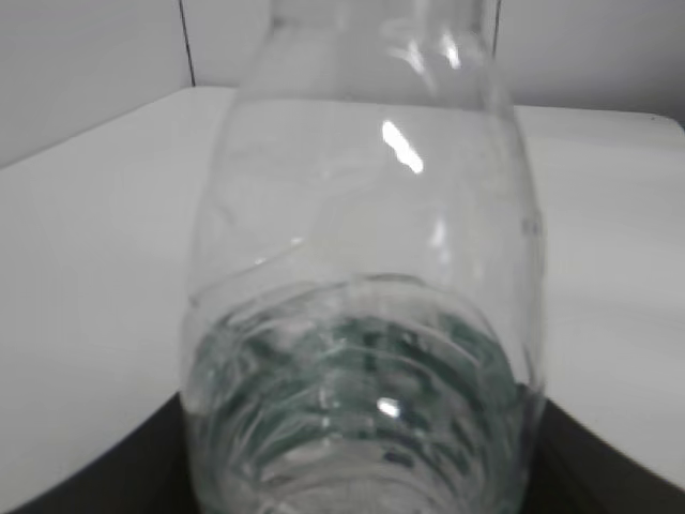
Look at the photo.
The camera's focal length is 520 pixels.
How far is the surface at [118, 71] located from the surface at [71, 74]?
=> 6.7 centimetres.
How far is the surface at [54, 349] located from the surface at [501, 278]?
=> 24.9 centimetres.
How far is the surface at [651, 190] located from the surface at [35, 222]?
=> 48.0 centimetres.
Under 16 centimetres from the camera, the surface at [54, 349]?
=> No.
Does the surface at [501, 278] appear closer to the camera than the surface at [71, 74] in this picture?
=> Yes.
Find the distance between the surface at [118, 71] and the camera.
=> 56.9 centimetres.
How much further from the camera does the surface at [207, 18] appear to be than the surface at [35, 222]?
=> 27.3 centimetres.
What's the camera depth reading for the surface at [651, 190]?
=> 43.8 centimetres.
